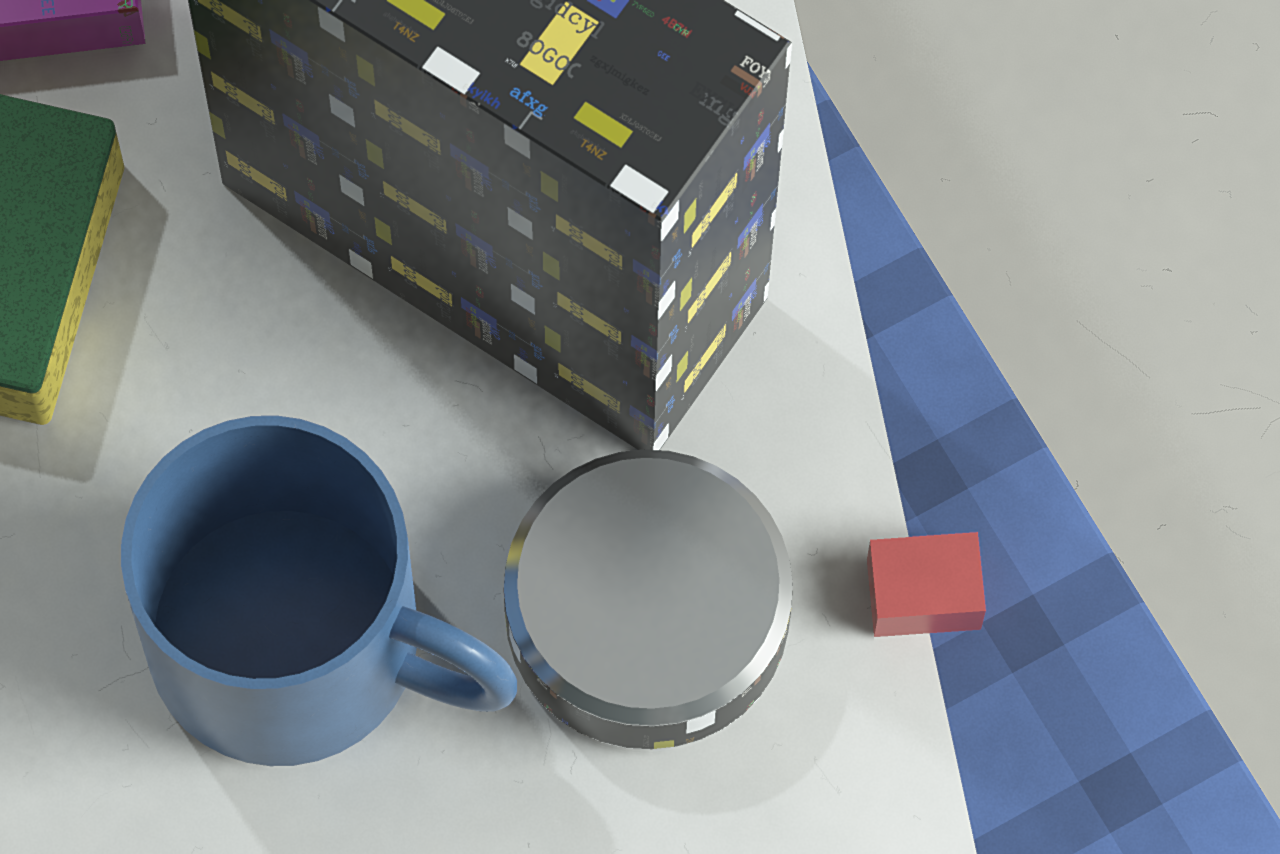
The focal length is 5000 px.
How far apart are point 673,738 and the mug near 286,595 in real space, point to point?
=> 0.4 ft.
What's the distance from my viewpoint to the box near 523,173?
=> 4.5 ft.
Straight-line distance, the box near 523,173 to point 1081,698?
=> 0.8 ft.
